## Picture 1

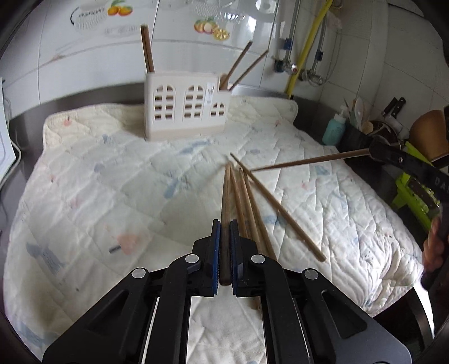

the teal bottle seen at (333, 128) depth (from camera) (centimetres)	49.7
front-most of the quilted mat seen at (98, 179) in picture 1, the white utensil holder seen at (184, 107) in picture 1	quilted mat
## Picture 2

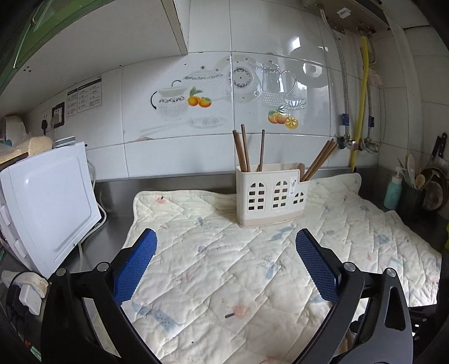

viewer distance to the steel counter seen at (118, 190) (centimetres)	47.2
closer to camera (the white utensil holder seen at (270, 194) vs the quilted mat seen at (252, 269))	quilted mat
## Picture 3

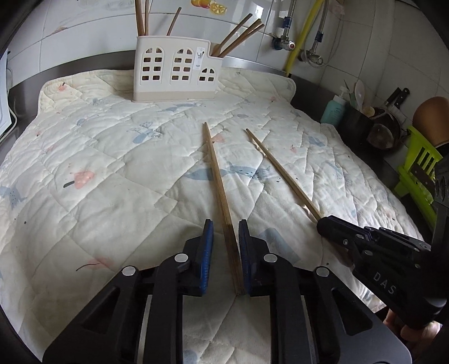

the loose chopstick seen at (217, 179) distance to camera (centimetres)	16.9
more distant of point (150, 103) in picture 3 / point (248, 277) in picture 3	point (150, 103) in picture 3
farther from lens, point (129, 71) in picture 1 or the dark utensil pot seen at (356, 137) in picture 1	dark utensil pot seen at (356, 137) in picture 1
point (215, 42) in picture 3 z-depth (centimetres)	35.8
